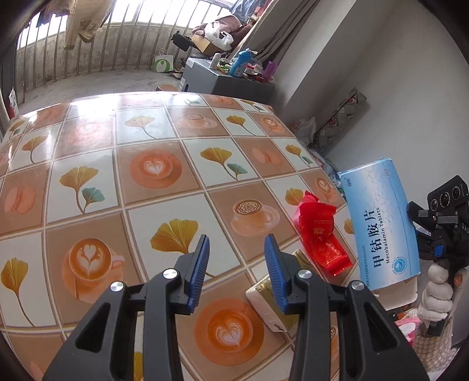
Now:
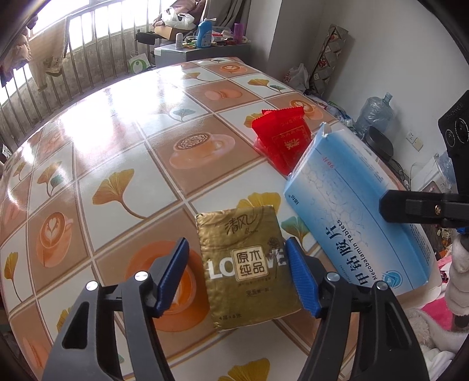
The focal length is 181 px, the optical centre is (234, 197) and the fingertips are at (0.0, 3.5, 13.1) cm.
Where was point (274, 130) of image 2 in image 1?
[311, 216]
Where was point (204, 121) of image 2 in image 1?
[255, 186]
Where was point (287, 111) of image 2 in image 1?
[324, 205]
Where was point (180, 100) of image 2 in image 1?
[231, 150]
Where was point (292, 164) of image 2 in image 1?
[315, 245]
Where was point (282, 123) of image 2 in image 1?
[318, 212]
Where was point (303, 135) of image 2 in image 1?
[328, 228]
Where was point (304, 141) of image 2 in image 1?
[326, 233]
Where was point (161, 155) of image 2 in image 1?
[222, 214]
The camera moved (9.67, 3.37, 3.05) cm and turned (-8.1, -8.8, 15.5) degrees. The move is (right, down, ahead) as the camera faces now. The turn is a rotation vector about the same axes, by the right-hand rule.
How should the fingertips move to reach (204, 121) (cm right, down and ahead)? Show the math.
Match in image 1: (255, 186)
Lens distortion: small
With the camera's turn undone = (255, 186) rotated by (8.1, 8.8, -15.5) degrees = (277, 150)
Disparity in x = 277 - 204 = 73 px
Pixels from centre = 277 - 234 = 43 px
Depth = (focal length * move right - pixels from centre * move ahead) / disparity = (181 * 9.67 - 43 * 3.05) / 73 = (1750.27 - 131.15) / 73 = 1619.12 / 73 = 22.2 cm
Right of the camera: about -3.9 cm
Down from the camera: about -10.0 cm
Offset = (right, down, depth) - fingertips = (-3.9, -10.0, 22.2) - (0.0, 3.5, 13.1) = (-3.9, -13.5, 9.1) cm
Would closing now pinch that exact spot? no
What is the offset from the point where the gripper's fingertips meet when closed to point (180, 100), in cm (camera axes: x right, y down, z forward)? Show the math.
Match in image 1: (231, 150)
Lens distortion: too large to triangulate
Depth by eye: about 24.0 cm
Right of the camera: about -8.3 cm
Down from the camera: about -14.9 cm
Offset = (right, down, depth) - fingertips = (-8.3, -14.9, 24.0) - (0.0, 3.5, 13.1) = (-8.3, -18.4, 10.9) cm
Would closing now pinch that exact spot? no
